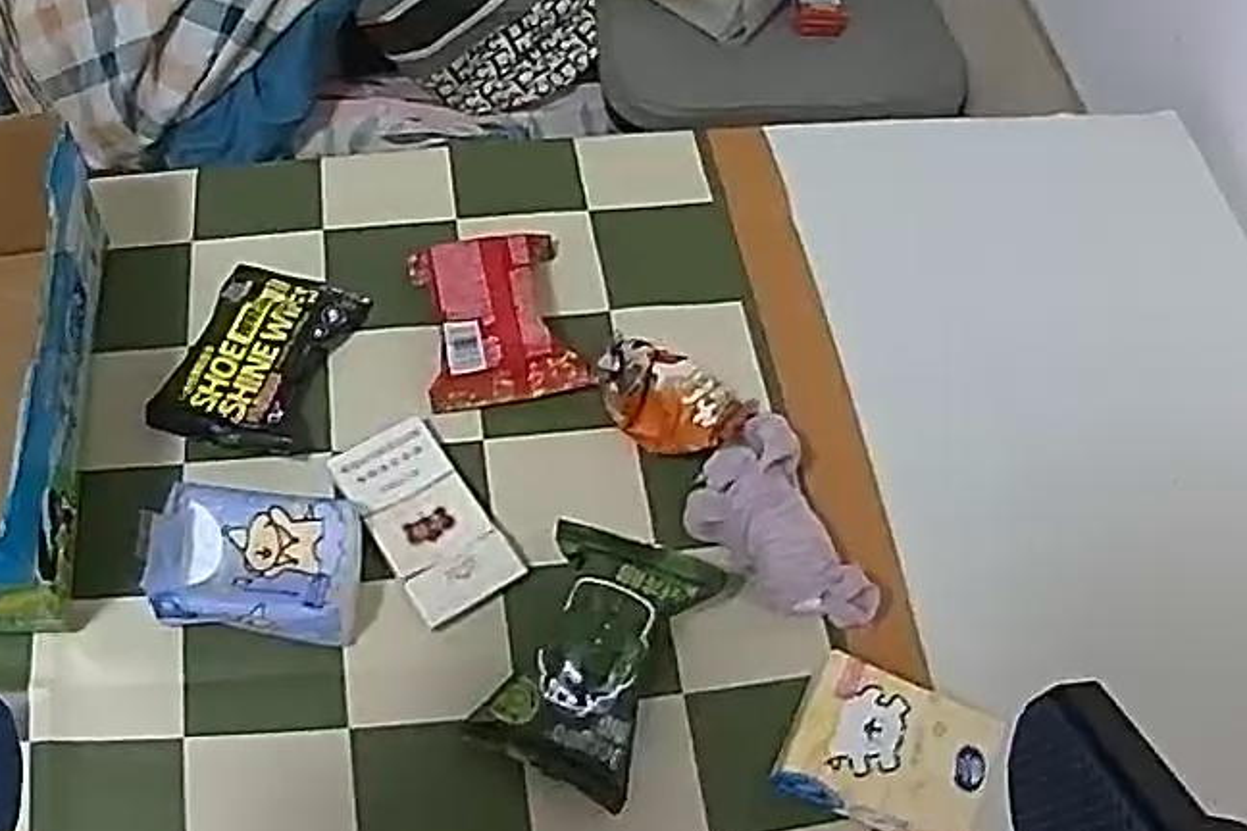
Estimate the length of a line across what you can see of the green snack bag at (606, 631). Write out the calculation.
Real span ≈ 11.2 cm
Edges: (541, 769), (648, 545)
Apparent span = √((648 − 541)² + (769 − 545)²) = 248 px
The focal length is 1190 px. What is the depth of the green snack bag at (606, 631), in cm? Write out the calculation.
Depth = focal length × real span ÷ apparent span = 1190 × 11.2 ÷ 248 = 53.7 cm
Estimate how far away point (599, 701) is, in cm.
50.0
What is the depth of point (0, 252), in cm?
65.9
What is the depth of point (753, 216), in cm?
69.9
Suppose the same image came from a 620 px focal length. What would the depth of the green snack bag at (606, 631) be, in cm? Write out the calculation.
Depth = focal length × real span ÷ apparent span = 620 × 11.2 ÷ 248 = 28.0 cm
